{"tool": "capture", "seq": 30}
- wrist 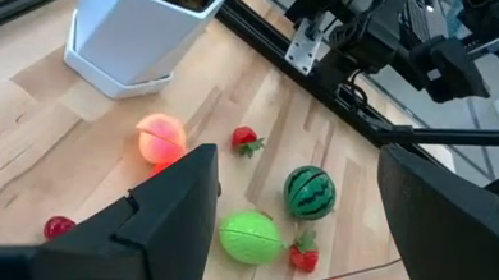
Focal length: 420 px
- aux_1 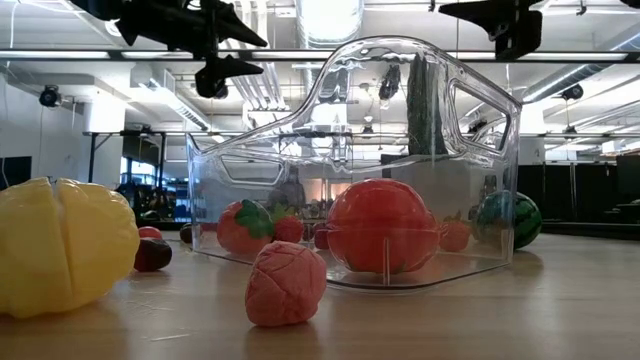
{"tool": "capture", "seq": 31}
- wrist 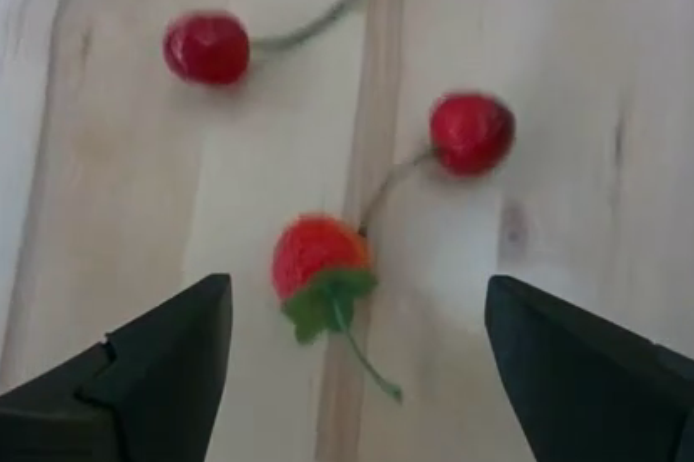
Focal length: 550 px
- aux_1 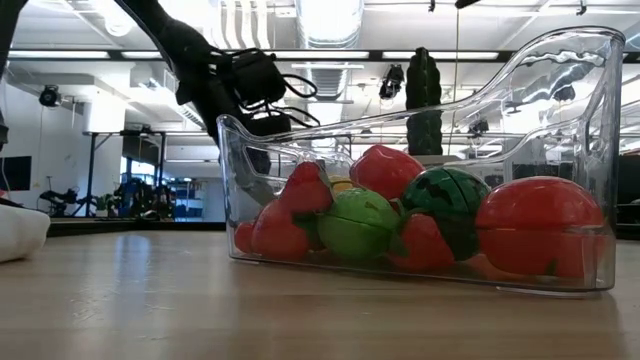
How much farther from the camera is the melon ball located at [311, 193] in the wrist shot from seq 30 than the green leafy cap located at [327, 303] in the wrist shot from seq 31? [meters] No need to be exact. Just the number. 0.34
